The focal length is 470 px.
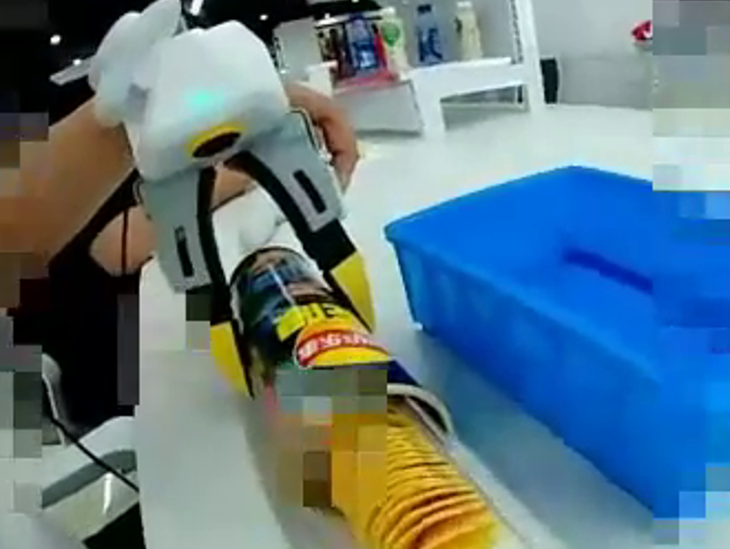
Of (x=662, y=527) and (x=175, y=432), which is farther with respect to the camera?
(x=175, y=432)

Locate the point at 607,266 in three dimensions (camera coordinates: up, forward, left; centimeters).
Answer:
(1.0, 31.2, -17.7)

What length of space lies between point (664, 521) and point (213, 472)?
0.226 meters

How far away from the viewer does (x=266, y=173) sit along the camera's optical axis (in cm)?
25.1

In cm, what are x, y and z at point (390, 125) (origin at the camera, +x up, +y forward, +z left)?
(39.3, 118.5, -5.6)

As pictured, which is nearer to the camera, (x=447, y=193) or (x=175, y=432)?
(x=175, y=432)

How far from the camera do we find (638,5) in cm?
210.7

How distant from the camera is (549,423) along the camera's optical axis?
7.69 inches

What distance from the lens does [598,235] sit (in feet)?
1.044

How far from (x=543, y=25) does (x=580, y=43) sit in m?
0.250

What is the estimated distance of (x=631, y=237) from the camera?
11.39 inches

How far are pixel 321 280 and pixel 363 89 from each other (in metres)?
0.996

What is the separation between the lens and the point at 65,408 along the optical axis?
29.97 inches

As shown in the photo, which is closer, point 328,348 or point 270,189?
point 328,348

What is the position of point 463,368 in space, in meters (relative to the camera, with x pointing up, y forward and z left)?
(-0.054, 0.261, -0.056)

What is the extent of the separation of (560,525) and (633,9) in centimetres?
297.4

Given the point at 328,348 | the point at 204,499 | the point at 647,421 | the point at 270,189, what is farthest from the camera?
the point at 270,189

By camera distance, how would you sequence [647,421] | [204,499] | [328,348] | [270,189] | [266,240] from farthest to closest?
[266,240]
[270,189]
[204,499]
[328,348]
[647,421]

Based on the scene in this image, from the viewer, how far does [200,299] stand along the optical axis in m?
0.242

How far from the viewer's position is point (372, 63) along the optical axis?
1209 mm

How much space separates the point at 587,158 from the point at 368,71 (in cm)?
73.9

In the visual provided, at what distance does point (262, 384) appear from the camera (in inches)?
9.05

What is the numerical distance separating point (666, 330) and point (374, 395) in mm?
188
